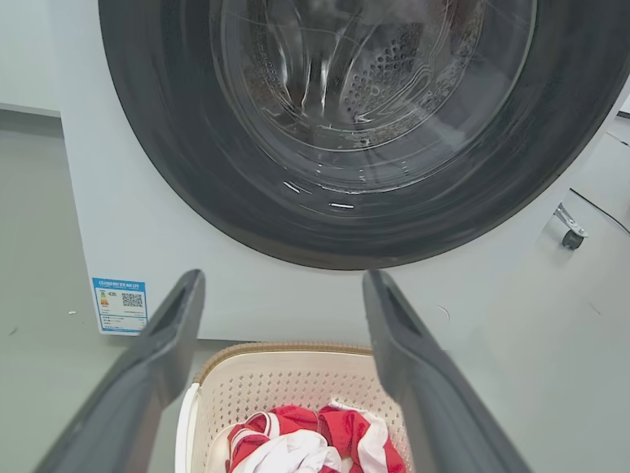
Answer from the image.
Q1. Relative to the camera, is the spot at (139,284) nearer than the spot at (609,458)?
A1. yes

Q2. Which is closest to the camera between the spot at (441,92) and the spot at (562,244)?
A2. the spot at (441,92)

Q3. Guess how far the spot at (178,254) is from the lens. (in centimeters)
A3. 48.0 cm

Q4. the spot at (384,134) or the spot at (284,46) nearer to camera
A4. the spot at (284,46)

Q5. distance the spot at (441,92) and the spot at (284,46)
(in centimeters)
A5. 18.4 cm

